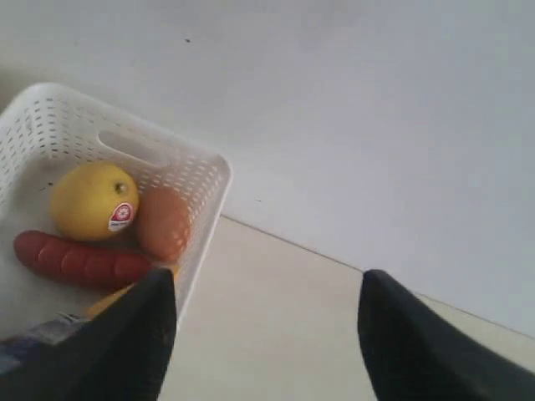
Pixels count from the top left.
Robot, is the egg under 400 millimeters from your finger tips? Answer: Yep.
